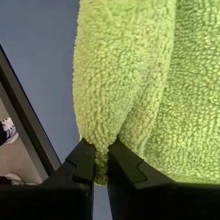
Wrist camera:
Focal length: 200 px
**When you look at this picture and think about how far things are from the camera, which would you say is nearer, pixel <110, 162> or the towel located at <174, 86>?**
Pixel <110, 162>, I think.

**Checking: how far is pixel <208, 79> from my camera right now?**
Its depth is about 10.8cm.

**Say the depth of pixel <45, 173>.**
I'd say 14.2cm.

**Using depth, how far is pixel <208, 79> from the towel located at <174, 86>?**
1.6cm

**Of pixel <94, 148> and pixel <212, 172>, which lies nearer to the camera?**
It looks like pixel <94, 148> is nearer.

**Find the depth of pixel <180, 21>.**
I'd estimate 10.8cm.

